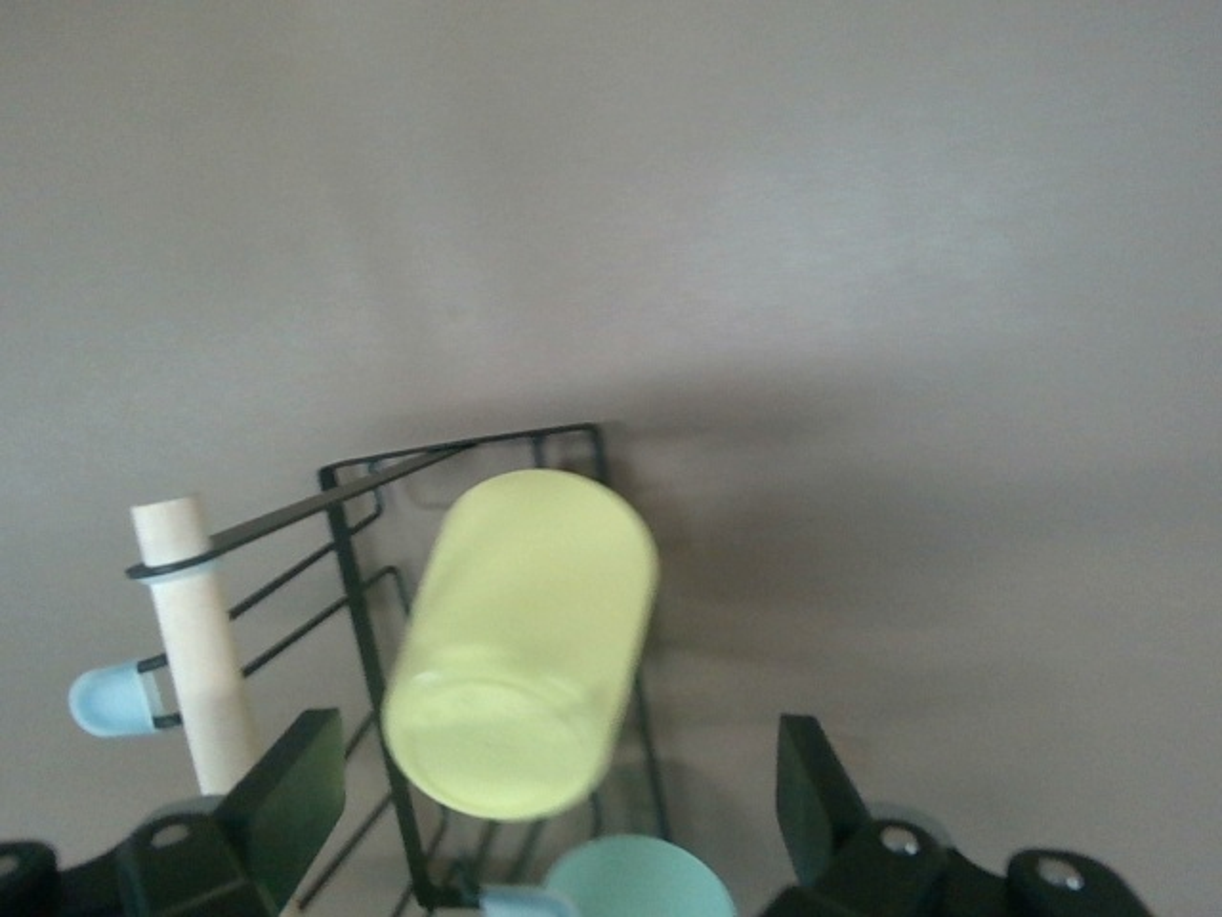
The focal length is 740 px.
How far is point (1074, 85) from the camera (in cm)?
26.7
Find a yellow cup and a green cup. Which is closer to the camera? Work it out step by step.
Yellow cup: pixel (518, 639), depth ~ 18.9 cm
Green cup: pixel (642, 883), depth ~ 24.6 cm
Compare the depths: 18.9 < 24.6
Closer to the camera: yellow cup
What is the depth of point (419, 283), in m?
0.325
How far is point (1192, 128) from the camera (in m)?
0.263
